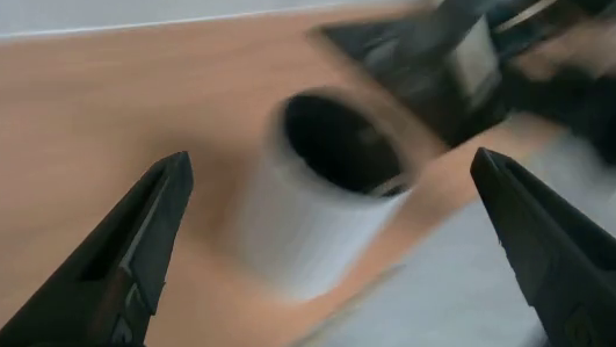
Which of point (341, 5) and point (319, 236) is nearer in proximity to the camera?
point (319, 236)

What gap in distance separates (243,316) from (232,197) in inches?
6.16

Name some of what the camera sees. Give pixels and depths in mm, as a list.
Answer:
- holder (319, 209): 311 mm

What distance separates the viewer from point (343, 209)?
30.8 centimetres

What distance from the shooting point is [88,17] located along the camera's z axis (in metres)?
0.598

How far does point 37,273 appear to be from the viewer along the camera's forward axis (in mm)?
362

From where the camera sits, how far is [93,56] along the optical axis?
0.566 meters

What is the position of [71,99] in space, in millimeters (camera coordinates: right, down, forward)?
(-320, -100, 503)

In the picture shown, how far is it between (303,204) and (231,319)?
0.586ft

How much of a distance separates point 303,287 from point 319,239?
0.106m

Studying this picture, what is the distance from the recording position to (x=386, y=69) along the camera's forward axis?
2.914ft

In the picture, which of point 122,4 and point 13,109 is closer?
point 13,109

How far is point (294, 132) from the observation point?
354mm

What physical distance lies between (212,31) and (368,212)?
0.548 m

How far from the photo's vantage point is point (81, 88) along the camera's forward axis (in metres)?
0.521

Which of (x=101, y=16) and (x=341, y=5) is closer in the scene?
(x=101, y=16)

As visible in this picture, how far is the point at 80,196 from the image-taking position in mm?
425

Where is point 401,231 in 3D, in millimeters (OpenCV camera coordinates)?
(147, 90, 583)
